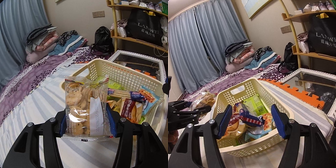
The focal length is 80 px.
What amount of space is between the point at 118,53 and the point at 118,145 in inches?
24.28

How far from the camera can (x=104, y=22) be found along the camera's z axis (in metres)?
0.76

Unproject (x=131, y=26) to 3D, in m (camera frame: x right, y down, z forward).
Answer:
(0.389, -0.485, 0.442)

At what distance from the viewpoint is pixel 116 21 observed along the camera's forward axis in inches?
18.77

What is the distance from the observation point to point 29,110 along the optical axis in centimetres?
33.4

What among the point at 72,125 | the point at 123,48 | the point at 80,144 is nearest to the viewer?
the point at 72,125

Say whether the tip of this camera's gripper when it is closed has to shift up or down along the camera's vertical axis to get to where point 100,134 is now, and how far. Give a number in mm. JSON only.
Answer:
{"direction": "down", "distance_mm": 19}

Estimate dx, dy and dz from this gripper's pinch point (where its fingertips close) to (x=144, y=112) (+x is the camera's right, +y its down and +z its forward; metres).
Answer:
(0.165, 0.043, 0.035)

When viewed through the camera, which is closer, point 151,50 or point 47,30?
point 151,50

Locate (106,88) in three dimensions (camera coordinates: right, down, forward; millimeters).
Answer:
(32, 6, 107)

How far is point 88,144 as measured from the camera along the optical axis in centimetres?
18.1

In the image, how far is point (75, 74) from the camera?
0.873 feet

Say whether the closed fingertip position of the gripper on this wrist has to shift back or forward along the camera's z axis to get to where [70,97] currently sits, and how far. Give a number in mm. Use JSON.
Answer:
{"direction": "back", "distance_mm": 28}

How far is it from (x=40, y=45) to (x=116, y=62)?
1.12 metres

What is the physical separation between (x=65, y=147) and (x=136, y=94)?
251 mm

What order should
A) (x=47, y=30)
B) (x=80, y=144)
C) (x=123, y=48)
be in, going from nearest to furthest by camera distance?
(x=80, y=144), (x=123, y=48), (x=47, y=30)

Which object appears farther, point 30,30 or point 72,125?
point 30,30

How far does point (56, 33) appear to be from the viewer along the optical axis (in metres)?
1.08

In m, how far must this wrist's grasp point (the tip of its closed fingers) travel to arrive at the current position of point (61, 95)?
0.25

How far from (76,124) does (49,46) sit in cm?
134.2

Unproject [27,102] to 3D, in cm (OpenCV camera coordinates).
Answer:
(-35.5, 11.4, 39.7)

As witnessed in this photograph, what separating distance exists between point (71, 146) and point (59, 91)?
0.26 m

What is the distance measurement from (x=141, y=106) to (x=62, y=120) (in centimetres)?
17.2

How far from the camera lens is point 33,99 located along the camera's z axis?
0.40 metres

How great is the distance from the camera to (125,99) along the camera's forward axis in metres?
0.16

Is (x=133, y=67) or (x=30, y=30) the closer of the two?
(x=133, y=67)

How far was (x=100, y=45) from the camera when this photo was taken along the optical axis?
31.05 inches
